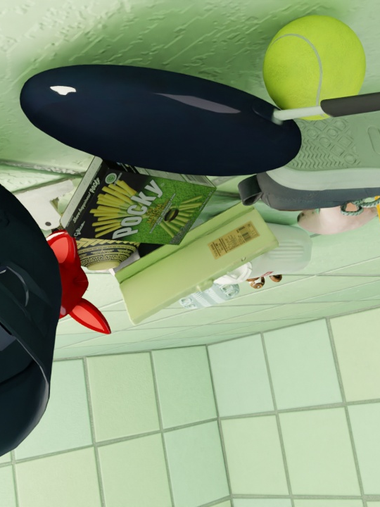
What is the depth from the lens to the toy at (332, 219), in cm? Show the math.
Edge pixels: (297, 225), (377, 211)
Physical size across the view ~ 10.6 cm
Size in the image = sqrt((377 - 297)**2 + (225 - 211)**2) = 81 px
Focal length ~ 650 px
Distance from the camera = focal length * physical size / size in the image = 650 * 10.6 / 81 = 85.1 cm
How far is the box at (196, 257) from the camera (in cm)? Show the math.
Edge pixels: (124, 301), (267, 222)
Physical size across the view ~ 19.1 cm
Size in the image = sqrt((267 - 124)**2 + (301 - 222)**2) = 163 px
Distance from the camera = focal length * physical size / size in the image = 650 * 19.1 / 163 = 76.2 cm
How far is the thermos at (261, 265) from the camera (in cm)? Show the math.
Edge pixels: (216, 278), (310, 260)
Physical size across the view ~ 13.7 cm
Size in the image = sqrt((310 - 216)**2 + (278 - 260)**2) = 96 px
Distance from the camera = focal length * physical size / size in the image = 650 * 13.7 / 96 = 92.8 cm
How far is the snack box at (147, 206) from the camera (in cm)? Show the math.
Edge pixels: (73, 194), (197, 218)
Physical size across the view ~ 12.7 cm
Size in the image = sqrt((197 - 73)**2 + (218 - 194)**2) = 126 px
Distance from the camera = focal length * physical size / size in the image = 650 * 12.7 / 126 = 65.5 cm
